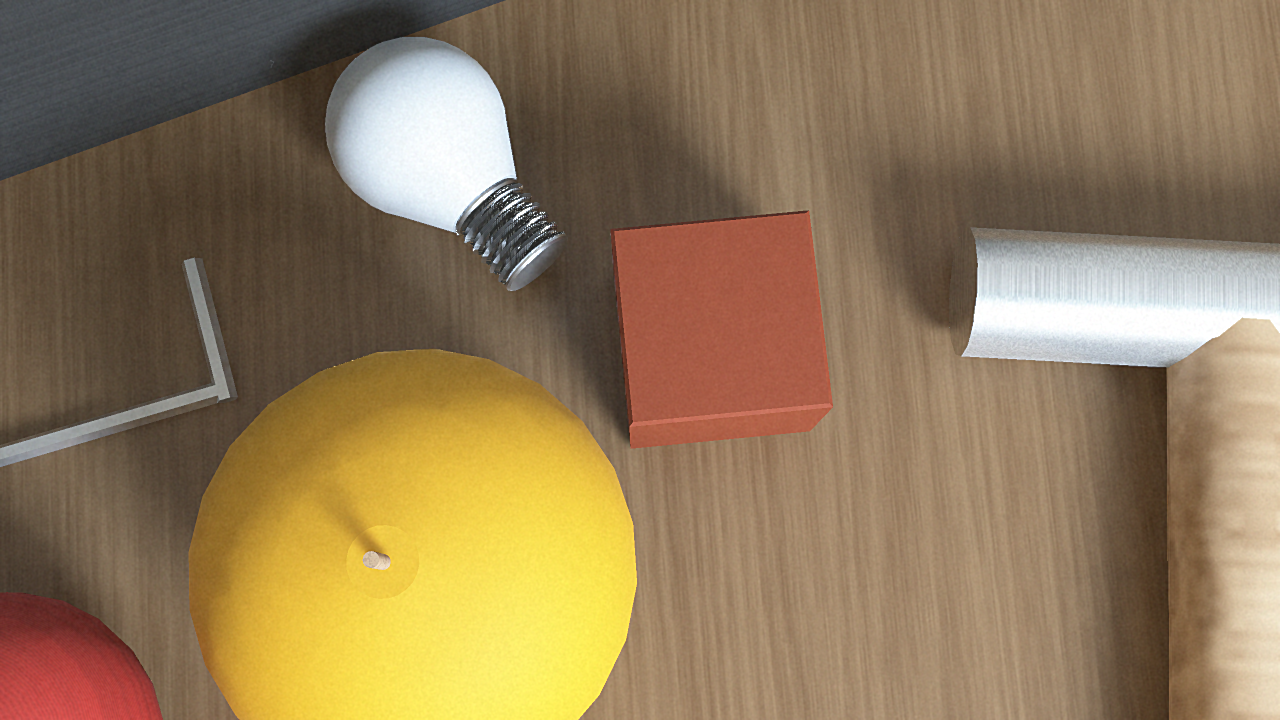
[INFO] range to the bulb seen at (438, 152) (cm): 28.1
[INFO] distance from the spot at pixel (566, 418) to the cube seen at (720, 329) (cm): 3.6
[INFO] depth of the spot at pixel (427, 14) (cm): 31.4
